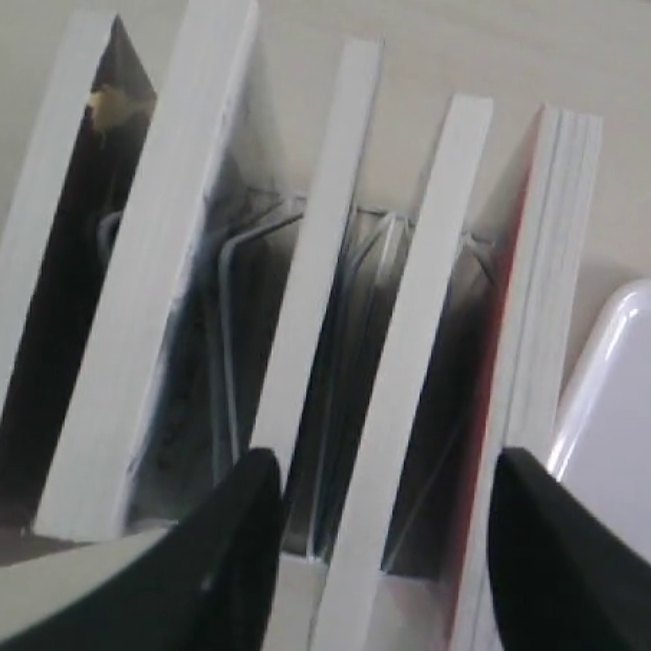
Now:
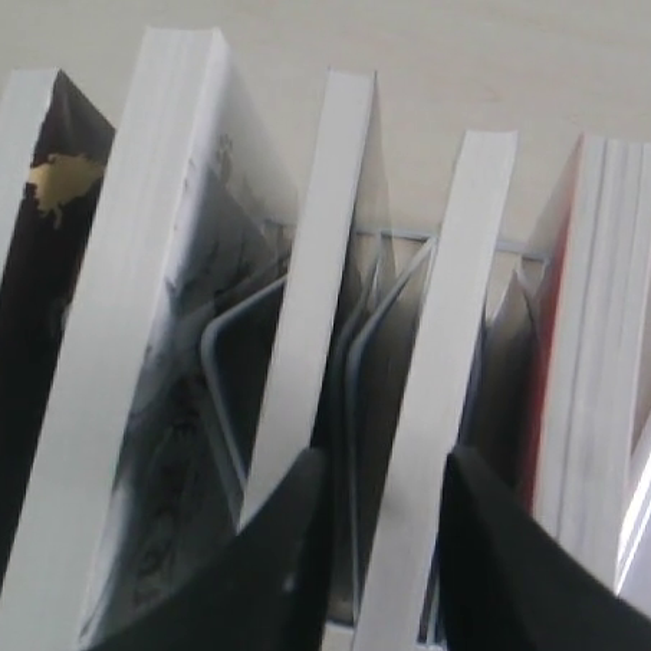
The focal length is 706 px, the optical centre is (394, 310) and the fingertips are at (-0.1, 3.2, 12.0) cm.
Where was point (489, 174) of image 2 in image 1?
[470, 132]
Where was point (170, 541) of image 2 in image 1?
[182, 422]
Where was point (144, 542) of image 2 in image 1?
[168, 414]
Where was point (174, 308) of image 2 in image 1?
[206, 222]
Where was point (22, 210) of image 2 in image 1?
[81, 127]
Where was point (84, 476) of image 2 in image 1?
[126, 368]
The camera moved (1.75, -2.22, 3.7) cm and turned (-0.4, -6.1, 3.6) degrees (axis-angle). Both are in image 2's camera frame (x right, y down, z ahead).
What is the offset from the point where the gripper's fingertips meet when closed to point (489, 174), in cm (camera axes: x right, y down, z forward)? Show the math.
In image 1: (470, 132)
Lens distortion: small
Without the rotation = (470, 132) rotated by (0.4, 6.1, -3.6) degrees = (536, 117)
Shift in y = 117 − 174 = -57 px
Pixels from centre = 117 − 310 = -193 px
Depth = (focal length × move down − pixels from centre × move ahead) / shift = (706 × (-2.22) − (-193) × 3.7) / (-57) = (-1567.32 − (-714.1)) / (-57) = -853.22 / (-57) = 15.0 cm
Right of the camera = (x − centre x) × depth / focal length = (489 − 394) × 15.0 / 706 = 2.0 cm
Down from the camera = (y − centre y) × depth / focal length = (174 − 310) × 15.0 / 706 = -2.9 cm
Offset = (right, down, depth) − fingertips = (2.0, -2.9, 15.0) − (-0.1, 3.2, 12.0) = (2.1, -6.1, 3.0) cm
Between the fingers? no
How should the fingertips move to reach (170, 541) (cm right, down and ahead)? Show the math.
In image 1: (182, 422)
Lens distortion: small
Without the rotation = (182, 422) rotated by (0.4, 6.1, -3.6) degrees = (269, 425)
Shift in y = 425 − 541 = -116 px
Pixels from centre = 425 − 310 = 115 px
Depth = (focal length × move down − pixels from centre × move ahead) / shift = (706 × (-2.22) − 115 × 3.7) / (-116) = (-1567.32 − 425.5) / (-116) = -1992.82 / (-116) = 17.2 cm
Right of the camera = (x − centre x) × depth / focal length = (170 − 394) × 17.2 / 706 = -5.5 cm
Down from the camera = (y − centre y) × depth / focal length = (541 − 310) × 17.2 / 706 = 5.6 cm
Offset = (right, down, depth) − fingertips = (-5.5, 5.6, 17.2) − (-0.1, 3.2, 12.0) = (-5.4, 2.4, 5.2) cm
Between the fingers? no
